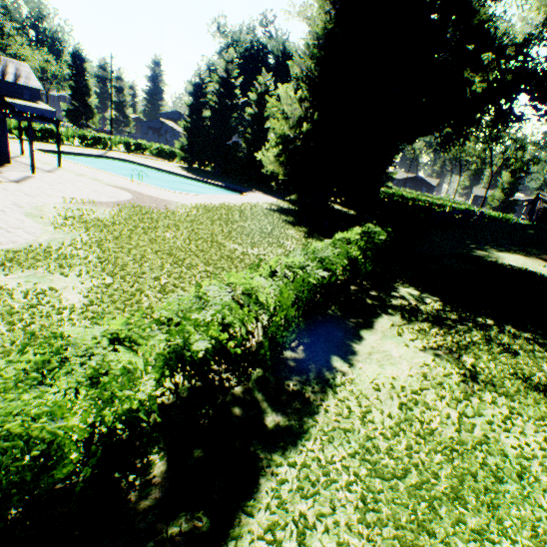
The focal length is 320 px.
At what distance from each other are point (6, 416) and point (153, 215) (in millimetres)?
14540

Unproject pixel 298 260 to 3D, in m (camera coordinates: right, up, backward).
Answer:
(0.60, 0.31, -7.37)

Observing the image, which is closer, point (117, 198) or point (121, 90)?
point (117, 198)

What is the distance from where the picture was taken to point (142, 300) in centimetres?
770

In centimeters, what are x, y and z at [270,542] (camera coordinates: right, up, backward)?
(-3, -272, -320)

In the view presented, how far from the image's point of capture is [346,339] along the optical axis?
7.60 metres

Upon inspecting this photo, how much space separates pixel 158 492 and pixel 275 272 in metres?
4.19

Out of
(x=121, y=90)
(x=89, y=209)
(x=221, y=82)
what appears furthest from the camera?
(x=121, y=90)

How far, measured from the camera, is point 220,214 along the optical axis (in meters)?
19.1

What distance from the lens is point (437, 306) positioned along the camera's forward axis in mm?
10629

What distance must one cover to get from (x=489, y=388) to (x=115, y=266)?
9666 millimetres

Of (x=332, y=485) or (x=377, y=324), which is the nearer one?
(x=332, y=485)

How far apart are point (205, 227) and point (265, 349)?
10.9 metres

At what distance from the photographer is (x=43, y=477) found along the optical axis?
95.7 inches

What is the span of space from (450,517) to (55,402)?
4239 millimetres

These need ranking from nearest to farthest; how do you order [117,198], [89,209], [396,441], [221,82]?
[396,441] < [89,209] < [117,198] < [221,82]

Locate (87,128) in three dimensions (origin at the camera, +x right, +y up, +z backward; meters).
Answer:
(-38.37, 30.00, -68.00)

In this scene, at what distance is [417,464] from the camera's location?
4.21 metres

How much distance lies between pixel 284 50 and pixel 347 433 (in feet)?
205

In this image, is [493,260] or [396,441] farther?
[493,260]

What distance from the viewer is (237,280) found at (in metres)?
5.32

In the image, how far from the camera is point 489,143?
63.7 meters

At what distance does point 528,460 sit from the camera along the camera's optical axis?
4424 millimetres
